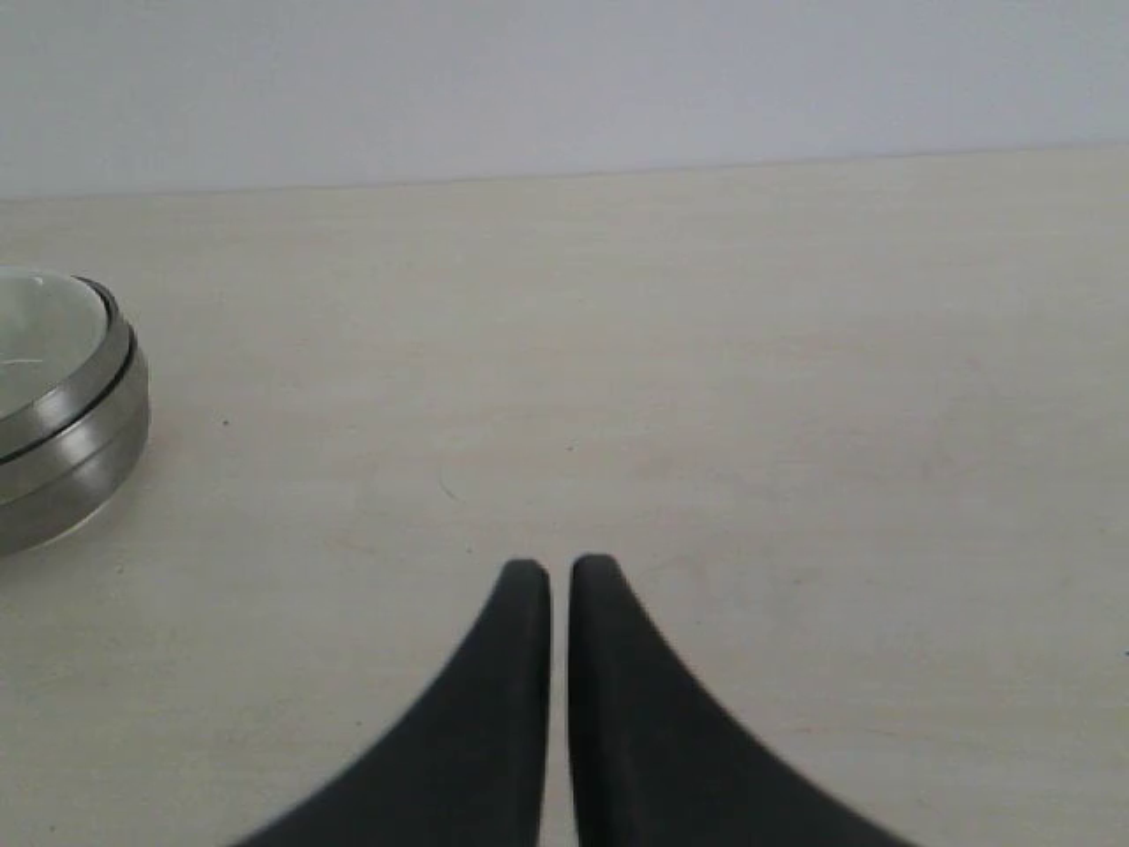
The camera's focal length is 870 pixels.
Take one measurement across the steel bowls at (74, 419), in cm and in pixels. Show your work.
Physical size ≈ 11.6 cm
Opposite edges: (74, 276), (74, 524)
Size in the image = 524 - 276 = 248 px
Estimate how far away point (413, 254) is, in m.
0.585
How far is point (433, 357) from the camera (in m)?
0.483
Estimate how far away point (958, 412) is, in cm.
40.6
